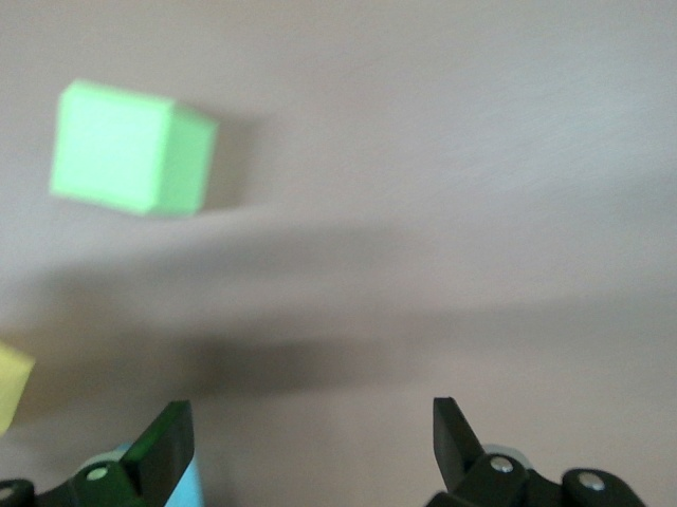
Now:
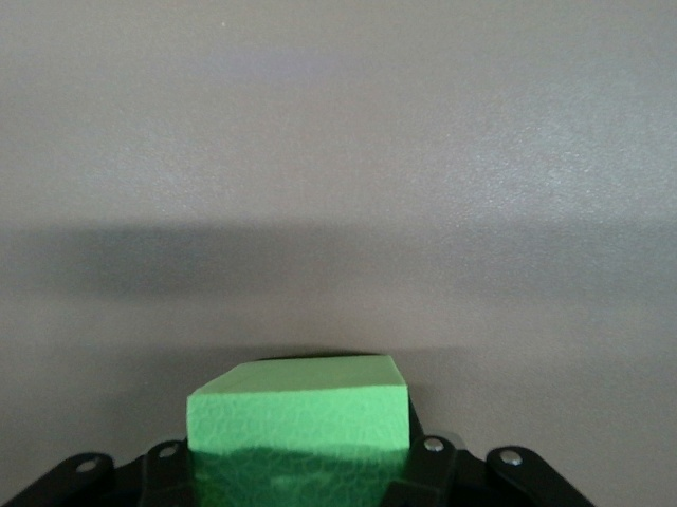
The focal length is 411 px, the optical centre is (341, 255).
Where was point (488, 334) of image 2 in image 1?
[212, 330]
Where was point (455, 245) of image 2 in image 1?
[186, 285]
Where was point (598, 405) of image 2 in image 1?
[275, 363]
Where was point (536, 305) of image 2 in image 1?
[233, 312]
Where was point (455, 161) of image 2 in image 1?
[177, 240]
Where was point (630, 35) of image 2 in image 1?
[250, 164]
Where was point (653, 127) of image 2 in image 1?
[271, 210]
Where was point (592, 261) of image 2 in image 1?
[256, 285]
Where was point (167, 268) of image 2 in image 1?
[46, 313]
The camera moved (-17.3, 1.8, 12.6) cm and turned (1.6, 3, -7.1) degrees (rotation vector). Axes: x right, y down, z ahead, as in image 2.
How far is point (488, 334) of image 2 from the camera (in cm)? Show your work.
Match in image 1: (212, 330)
Lens distortion: small
With the camera's turn undone = (212, 330) rotated by (-1.6, -3, 7.1) degrees = (178, 325)
Shift in x = 178 - 488 = -310 px
Pixels from centre = 178 - 341 = -163 px
Depth = (focal length * move right - pixels from centre * move ahead) / shift = (411 * (-17.3) - (-163) * 12.6) / (-310) = (-7110.3 - (-2053.8)) / (-310) = -5056.5 / (-310) = 16.3 cm
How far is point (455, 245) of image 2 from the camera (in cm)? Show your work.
Match in image 1: (186, 285)
Lens distortion: small
With the camera's turn undone = (186, 285) rotated by (-1.6, -3, 7.1) degrees = (157, 276)
Shift in x = 157 - 455 = -298 px
Pixels from centre = 157 - 341 = -184 px
Depth = (focal length * move right - pixels from centre * move ahead) / shift = (411 * (-17.3) - (-184) * 12.6) / (-298) = (-7110.3 - (-2318.4)) / (-298) = -4791.9 / (-298) = 16.1 cm
